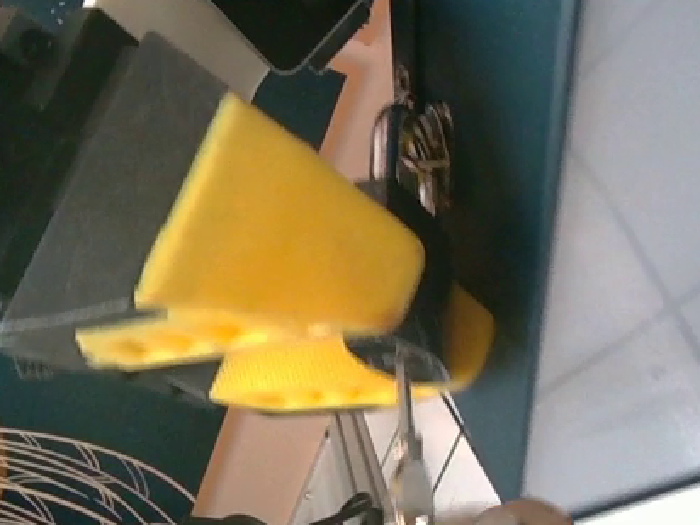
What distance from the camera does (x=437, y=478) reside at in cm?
43.7

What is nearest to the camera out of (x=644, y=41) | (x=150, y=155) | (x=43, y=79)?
(x=644, y=41)

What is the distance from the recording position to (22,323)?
0.371ft

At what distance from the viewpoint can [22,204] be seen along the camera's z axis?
0.441ft

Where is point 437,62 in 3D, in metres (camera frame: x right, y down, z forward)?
(0.016, -0.037, 0.128)

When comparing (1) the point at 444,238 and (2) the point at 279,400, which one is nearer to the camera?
(1) the point at 444,238

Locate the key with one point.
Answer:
(410, 454)

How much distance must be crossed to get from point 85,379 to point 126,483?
0.414 feet

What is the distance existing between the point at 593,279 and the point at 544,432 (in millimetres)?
37

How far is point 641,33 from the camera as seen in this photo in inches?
3.46

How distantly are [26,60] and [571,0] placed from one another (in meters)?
0.105

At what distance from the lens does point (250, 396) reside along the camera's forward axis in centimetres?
15.1

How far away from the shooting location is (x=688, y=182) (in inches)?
4.11

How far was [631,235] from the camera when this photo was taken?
10.7cm

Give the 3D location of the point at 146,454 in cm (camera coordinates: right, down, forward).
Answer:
(-21.7, 20.6, 71.5)

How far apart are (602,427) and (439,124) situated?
0.070m

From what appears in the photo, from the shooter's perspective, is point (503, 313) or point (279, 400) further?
point (279, 400)

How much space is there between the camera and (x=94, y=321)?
0.349 ft
